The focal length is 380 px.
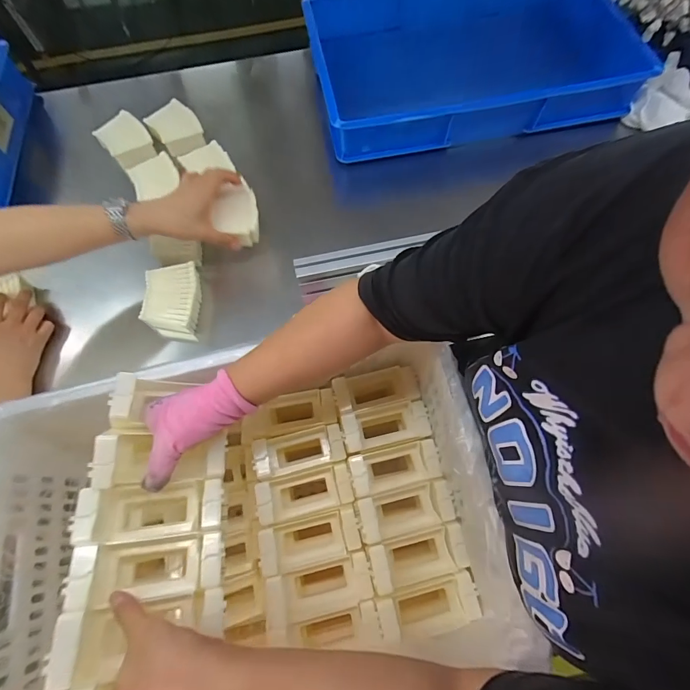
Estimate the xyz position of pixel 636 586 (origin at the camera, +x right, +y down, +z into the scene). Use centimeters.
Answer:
(14.7, 12.1, 19.2)

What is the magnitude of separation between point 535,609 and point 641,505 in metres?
0.127

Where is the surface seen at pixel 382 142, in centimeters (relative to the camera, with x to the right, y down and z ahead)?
(7.1, -38.2, 71.9)

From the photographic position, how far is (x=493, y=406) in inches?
12.04

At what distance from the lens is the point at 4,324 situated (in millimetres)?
576

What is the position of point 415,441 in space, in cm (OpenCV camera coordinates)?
(9.7, 13.3, 52.7)

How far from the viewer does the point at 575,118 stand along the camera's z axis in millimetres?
745

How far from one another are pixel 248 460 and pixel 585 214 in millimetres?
537

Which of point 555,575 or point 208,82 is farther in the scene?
point 208,82

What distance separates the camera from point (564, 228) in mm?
216

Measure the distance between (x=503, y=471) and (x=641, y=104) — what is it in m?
0.852

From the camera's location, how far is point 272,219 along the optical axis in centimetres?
83.5

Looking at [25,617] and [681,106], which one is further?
[681,106]

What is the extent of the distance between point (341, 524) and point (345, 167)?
657 millimetres

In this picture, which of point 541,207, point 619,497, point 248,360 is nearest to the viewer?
point 619,497

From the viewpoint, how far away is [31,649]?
41.7 cm

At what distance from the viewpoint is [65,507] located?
1.699ft

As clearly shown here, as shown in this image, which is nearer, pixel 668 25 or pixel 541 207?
pixel 541 207

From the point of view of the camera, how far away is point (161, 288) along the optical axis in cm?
60.9

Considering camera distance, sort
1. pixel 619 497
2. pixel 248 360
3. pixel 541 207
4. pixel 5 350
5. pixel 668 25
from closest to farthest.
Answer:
pixel 619 497, pixel 541 207, pixel 248 360, pixel 5 350, pixel 668 25

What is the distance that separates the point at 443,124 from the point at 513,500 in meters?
0.666

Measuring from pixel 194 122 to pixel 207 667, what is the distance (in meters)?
0.881

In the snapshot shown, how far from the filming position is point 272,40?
2312 millimetres
